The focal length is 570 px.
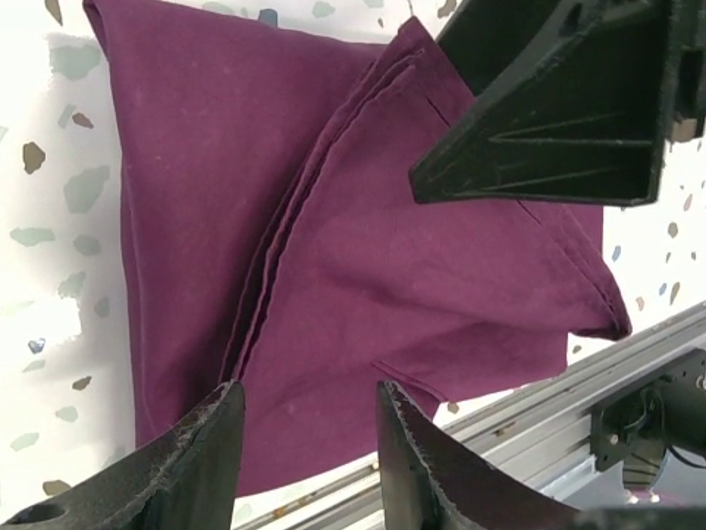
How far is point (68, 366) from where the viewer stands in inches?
9.93

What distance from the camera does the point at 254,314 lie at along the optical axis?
22.0 cm

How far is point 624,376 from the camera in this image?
1.774 ft

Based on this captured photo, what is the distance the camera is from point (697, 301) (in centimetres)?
61.6

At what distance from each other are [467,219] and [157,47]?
0.148 meters

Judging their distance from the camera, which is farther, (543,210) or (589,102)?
(543,210)

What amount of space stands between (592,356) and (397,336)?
30.5 centimetres

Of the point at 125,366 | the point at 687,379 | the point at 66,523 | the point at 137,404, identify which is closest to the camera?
the point at 66,523

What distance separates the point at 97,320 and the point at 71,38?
12.0 centimetres

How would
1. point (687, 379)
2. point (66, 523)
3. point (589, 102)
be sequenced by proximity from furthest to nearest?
point (687, 379)
point (589, 102)
point (66, 523)

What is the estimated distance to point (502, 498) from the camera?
0.242 ft

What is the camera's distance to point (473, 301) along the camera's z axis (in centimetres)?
28.0

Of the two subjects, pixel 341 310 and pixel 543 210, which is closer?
pixel 341 310

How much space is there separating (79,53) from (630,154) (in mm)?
215

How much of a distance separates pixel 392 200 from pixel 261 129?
6.5 cm

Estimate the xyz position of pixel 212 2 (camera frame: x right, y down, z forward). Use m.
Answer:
(-0.065, -0.121, 0.267)

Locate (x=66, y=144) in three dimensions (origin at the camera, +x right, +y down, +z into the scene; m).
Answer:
(-0.121, -0.051, 0.240)

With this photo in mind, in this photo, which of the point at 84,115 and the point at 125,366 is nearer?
the point at 84,115

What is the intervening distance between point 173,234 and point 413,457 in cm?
13.8

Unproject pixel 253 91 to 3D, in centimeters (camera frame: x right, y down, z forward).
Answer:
(-3.8, -6.5, 21.7)

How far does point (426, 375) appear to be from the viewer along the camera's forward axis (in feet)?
0.969

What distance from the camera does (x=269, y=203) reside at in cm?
22.3

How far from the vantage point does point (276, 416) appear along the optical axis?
0.806 ft
